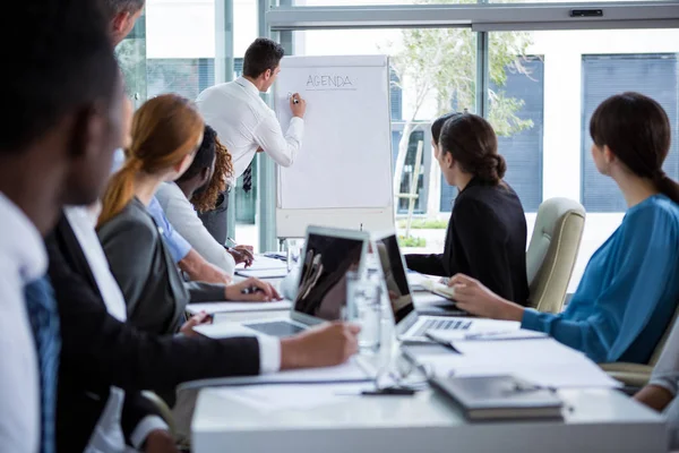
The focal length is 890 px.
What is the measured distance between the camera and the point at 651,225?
7.57ft

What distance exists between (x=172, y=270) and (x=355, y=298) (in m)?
0.59

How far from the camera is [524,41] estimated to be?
6570mm

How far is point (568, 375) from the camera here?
178cm

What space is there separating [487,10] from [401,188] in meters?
1.45

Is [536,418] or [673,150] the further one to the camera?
[673,150]

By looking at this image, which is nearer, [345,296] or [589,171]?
[345,296]

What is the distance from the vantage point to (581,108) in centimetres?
668

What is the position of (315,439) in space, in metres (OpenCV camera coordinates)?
(-0.04, 0.34, 1.42)

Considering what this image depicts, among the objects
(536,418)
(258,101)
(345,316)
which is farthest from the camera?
(258,101)

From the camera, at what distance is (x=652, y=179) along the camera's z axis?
95.3 inches

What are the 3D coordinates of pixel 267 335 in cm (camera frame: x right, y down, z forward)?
(-18, 27, 220)

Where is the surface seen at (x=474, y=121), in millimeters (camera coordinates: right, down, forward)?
(521, -403, 3430)

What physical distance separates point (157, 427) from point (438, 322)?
874 millimetres

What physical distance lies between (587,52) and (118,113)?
19.9 feet

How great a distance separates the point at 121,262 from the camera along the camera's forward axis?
85.0 inches

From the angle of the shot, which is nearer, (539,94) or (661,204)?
(661,204)

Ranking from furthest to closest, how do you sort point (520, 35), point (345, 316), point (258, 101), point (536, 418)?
1. point (520, 35)
2. point (258, 101)
3. point (345, 316)
4. point (536, 418)

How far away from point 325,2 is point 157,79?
1.37 m

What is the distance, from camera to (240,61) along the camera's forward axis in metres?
6.62

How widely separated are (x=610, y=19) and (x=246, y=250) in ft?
12.2

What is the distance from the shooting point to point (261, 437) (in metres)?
1.41

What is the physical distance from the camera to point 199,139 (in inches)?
97.0
